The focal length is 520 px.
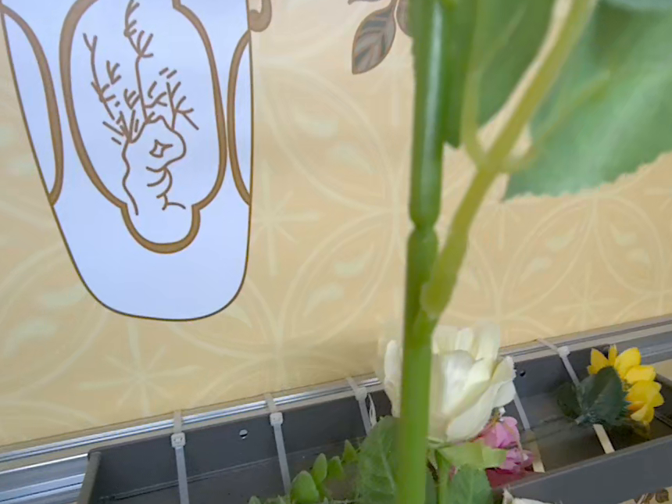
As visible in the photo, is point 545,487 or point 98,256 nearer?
point 545,487

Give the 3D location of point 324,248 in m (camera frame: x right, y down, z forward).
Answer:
(-0.006, -0.001, 0.380)

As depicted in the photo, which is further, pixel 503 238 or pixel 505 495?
pixel 503 238

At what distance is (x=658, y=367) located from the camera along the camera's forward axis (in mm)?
498

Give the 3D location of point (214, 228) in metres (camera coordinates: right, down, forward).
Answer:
(-0.077, -0.013, 0.357)

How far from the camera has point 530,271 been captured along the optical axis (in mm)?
433

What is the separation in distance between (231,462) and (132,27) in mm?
253

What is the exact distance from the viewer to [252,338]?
1.239 ft

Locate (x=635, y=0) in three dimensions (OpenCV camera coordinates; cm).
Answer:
(3.9, -3.0, 6.6)

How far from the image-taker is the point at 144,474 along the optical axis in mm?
334

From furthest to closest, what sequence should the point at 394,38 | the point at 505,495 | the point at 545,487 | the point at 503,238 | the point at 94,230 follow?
1. the point at 503,238
2. the point at 394,38
3. the point at 94,230
4. the point at 545,487
5. the point at 505,495

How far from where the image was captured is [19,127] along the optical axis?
0.320m

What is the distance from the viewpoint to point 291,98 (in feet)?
1.166

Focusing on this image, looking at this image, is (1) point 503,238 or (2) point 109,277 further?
(1) point 503,238

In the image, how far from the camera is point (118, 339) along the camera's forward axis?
353 mm

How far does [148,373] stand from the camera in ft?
1.188

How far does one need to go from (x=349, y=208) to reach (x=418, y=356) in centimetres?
30.5

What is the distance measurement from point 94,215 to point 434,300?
306 mm

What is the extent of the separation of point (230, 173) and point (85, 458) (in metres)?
0.189

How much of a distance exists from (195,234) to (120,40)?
10.9 centimetres

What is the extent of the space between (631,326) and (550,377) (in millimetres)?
118

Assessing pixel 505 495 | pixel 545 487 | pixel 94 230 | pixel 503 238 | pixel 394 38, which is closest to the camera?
pixel 505 495

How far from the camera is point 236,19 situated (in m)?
0.339
